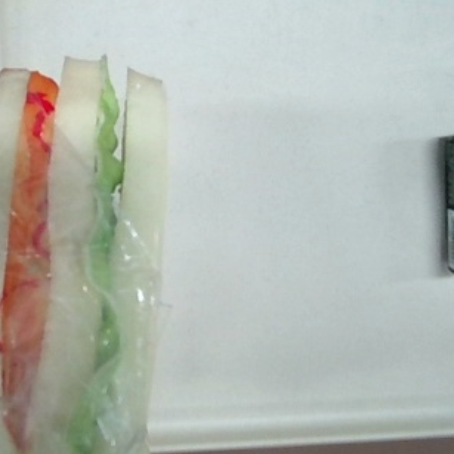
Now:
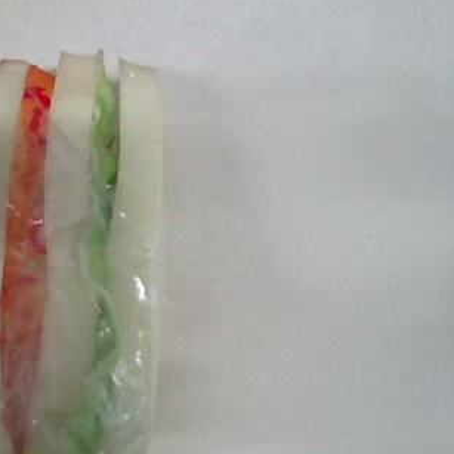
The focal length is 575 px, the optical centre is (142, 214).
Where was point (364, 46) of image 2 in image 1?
[297, 1]
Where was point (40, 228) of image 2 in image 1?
moved
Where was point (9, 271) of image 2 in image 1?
moved
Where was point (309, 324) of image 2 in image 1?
[268, 209]
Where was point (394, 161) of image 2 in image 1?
[323, 85]
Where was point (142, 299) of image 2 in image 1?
moved
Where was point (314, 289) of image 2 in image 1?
[270, 181]
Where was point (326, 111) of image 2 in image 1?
[272, 49]
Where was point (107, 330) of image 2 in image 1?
moved
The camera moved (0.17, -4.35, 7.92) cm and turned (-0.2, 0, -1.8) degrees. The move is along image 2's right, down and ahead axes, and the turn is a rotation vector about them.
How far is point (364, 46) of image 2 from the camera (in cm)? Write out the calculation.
Same point in image 1: (297, 1)
Lens distortion: small
Corrected for the turn = (297, 1) rotated by (0.2, 0, 1.8) degrees = (304, 4)
Shift in x = 304 - 364 = -60 px
Pixels from centre = 304 - 142 = 162 px
Depth = (focal length * move right - pixels from centre * move ahead) / shift = (575 * 0.17 - 162 * 7.92) / (-60) = (97.75 - 1283.04) / (-60) = -1185.29 / (-60) = 19.8 cm
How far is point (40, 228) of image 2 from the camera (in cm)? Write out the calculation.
Same point in image 1: it moved, so can't triangulate
Depth by eye ~ 11.2 cm
